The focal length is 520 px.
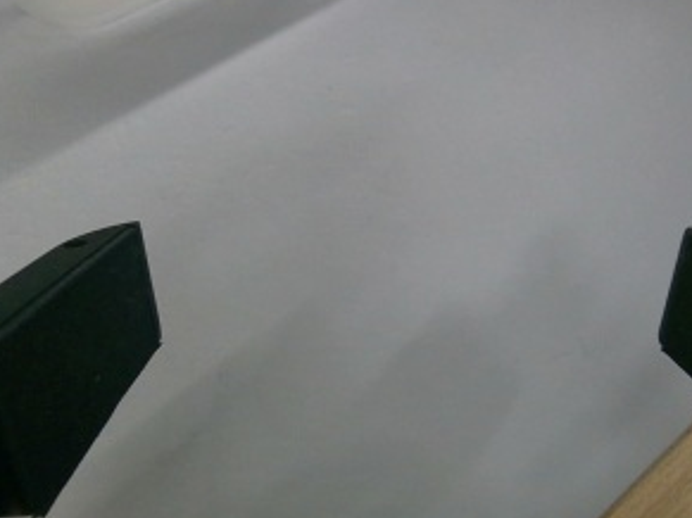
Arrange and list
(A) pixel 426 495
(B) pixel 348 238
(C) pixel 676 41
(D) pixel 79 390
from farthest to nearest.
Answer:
(C) pixel 676 41 > (B) pixel 348 238 > (A) pixel 426 495 > (D) pixel 79 390

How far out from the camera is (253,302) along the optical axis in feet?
0.434

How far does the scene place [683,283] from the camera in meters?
0.084

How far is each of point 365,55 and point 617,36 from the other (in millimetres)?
87

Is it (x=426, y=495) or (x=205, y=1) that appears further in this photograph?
(x=205, y=1)

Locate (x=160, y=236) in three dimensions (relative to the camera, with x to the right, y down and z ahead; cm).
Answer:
(-5.0, -0.6, 14.1)

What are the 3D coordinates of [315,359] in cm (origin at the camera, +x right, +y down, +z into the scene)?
(-0.7, 2.4, 12.6)

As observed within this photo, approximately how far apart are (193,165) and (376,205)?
2.13 inches

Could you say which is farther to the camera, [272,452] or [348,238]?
[348,238]

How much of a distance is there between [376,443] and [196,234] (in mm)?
72

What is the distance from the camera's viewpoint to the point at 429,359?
0.125 m

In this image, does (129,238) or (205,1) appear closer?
(129,238)

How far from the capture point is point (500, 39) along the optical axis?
170 mm

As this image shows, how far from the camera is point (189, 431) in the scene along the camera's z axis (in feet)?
0.391

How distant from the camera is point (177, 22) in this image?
176mm

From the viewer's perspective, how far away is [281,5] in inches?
7.03

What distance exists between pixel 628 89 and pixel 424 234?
8.8 cm

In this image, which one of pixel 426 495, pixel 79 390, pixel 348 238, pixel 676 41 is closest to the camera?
pixel 79 390

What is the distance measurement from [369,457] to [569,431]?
0.153 ft

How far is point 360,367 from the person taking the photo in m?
0.125

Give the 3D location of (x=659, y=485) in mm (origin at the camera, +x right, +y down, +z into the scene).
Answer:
(70, 51, 111)

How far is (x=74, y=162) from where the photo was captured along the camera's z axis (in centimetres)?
15.2

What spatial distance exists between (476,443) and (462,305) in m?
0.033
